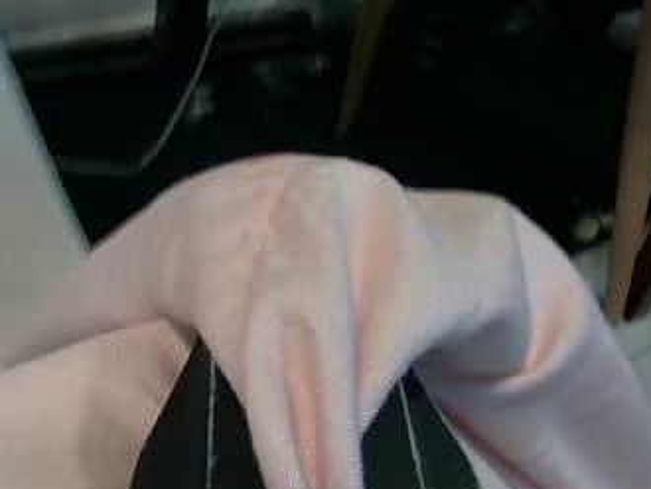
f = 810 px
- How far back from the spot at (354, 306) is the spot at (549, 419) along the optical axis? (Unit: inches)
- by 1.3 in
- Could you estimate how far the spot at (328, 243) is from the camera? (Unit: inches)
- About 3.6 in from the camera.
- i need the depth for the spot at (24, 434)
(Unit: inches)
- Depth: 3.8 in.
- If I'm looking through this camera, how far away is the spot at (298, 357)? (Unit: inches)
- 3.1 in, roughly.
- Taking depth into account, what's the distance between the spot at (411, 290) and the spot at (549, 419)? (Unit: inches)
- I'd say 1.6 in.
